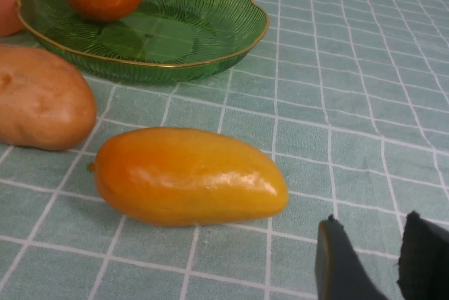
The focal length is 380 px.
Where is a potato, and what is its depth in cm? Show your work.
Position in the image: (23, 96)
Edge pixels: (17, 145), (31, 47)
Size in the image = sqrt((31 - 17)^2 + (145 - 47)^2) = 99 px
True size: about 6.6 cm
Depth = focal length * true size / size in the image = 380 * 6.6 / 99 = 25.3 cm
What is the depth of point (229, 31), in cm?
43.9
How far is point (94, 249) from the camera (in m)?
0.224
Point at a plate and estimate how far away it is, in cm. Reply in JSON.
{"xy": [182, 40], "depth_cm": 42.1}
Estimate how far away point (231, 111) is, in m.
0.338
